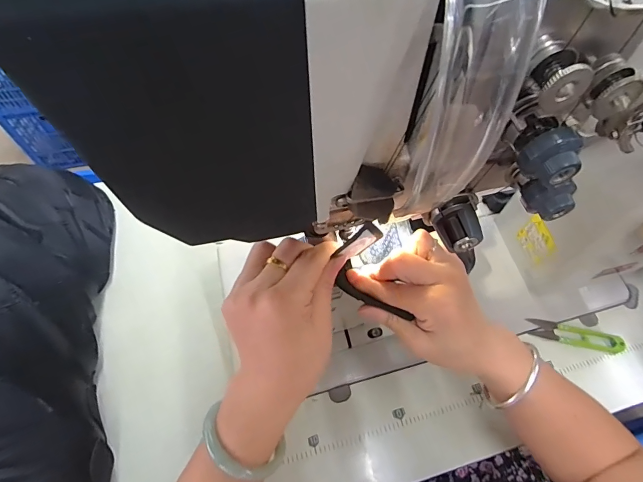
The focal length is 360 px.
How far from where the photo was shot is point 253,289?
243 mm

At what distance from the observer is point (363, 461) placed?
1.293 feet

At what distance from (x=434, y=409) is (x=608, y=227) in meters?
0.276

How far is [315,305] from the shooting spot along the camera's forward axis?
0.249 meters

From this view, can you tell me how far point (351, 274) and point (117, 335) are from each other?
0.342 metres

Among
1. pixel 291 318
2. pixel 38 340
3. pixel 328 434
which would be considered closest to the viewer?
pixel 291 318

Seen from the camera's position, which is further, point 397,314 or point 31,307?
point 31,307

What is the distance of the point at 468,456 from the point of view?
0.382m

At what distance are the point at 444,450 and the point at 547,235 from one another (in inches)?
10.86

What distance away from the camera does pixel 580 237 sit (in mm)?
390

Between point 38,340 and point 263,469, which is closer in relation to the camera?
point 263,469

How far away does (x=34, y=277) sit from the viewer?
39.2 cm

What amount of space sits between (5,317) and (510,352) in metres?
0.432

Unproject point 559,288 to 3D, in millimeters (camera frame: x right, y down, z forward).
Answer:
(329, 66, 470)

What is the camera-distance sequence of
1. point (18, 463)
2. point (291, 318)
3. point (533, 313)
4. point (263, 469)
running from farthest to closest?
point (533, 313), point (18, 463), point (263, 469), point (291, 318)

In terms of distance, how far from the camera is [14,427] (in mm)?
324

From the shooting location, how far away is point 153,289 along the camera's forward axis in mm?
512

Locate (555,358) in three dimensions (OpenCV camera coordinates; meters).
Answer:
(0.298, 0.149, 0.434)

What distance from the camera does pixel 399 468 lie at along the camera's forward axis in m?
0.389

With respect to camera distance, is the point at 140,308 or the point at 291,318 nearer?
the point at 291,318

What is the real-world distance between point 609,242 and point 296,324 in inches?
14.07

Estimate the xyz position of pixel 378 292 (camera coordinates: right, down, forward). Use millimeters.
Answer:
(46, 40, 279)

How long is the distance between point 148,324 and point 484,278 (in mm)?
452
